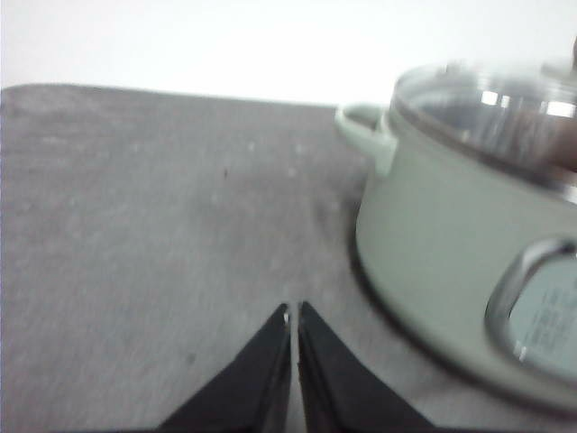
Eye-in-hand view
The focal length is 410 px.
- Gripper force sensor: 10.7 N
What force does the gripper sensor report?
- 10.7 N
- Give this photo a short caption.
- Pale green pot on a grey surface
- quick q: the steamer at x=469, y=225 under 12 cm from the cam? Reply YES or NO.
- NO
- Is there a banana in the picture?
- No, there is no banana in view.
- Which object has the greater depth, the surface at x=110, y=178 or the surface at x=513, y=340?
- the surface at x=110, y=178
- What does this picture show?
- A pale green cooking pot or cooker with a see-through lid stands at the right on a speckled dark grey surface, with dark gripper tips at the bottom edge.
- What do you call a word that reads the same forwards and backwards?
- A palindrome
